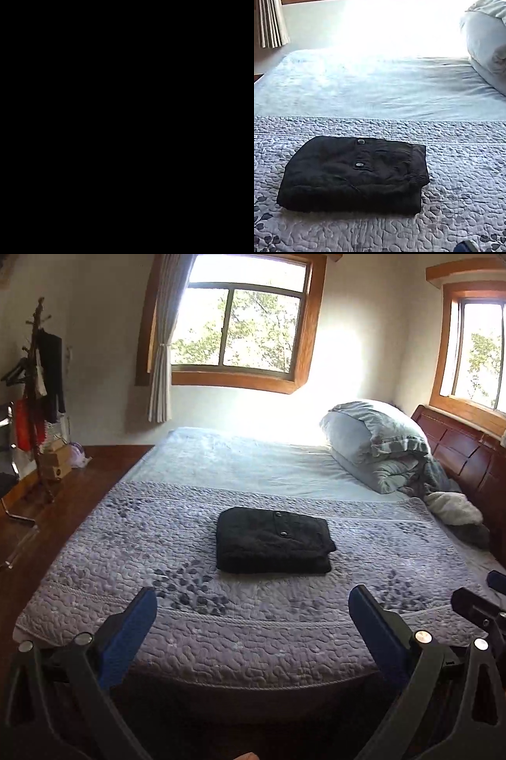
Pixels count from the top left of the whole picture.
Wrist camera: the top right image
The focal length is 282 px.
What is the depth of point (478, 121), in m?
0.91
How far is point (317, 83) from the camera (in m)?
1.32
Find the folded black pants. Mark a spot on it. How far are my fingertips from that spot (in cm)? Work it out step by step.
Where the fingertips would meet: pixel (340, 244), depth ≈ 12.9 cm
Folded black pants: pixel (355, 174), depth ≈ 62.3 cm
Ahead = object depth − fingertip depth = 62.3 − 12.9 = 49.4 cm
Right of the fingertips ≈ 3.7 cm
Down from the fingertips ≈ -2.0 cm
Distance = √(ahead² + right² + down²) = √(49.4² + 3.7² + (-2.0)²) = 49.6 cm
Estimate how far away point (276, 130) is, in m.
0.97
